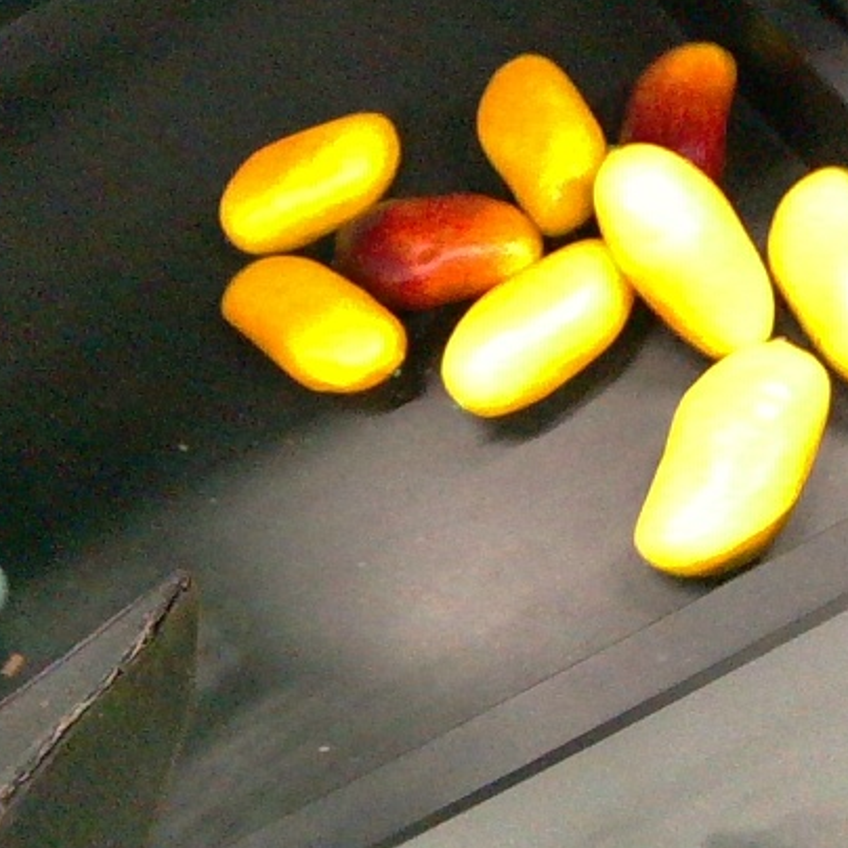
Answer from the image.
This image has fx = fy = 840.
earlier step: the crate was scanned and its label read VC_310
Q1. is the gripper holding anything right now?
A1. no, nothing in its grip

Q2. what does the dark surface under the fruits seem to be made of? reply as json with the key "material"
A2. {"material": "plastic"}

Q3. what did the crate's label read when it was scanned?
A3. VC_310

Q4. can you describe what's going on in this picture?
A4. a bunch of smooth, oblong fruits that look like mangoes are lying on a dark surface with a raised edge, mostly towards the upper right. a dark pointed gripper finger pokes in from the lower left. the light is quite harsh, so some of the fruits look washed out.

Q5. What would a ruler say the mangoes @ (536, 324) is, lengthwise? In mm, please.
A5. around 101 mm

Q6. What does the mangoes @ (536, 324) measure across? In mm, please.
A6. around 60 mm

